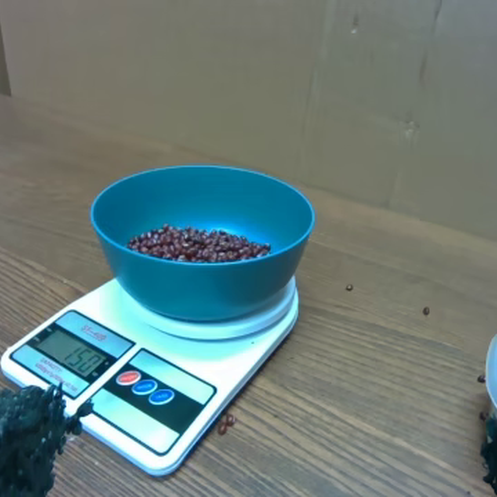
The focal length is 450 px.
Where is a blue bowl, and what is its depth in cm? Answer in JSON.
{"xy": [209, 198], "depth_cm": 42.3}
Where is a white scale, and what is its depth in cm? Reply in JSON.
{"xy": [159, 367], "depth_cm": 30.8}
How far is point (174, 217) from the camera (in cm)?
41.8
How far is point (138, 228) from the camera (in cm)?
39.2
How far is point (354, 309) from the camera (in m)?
0.43
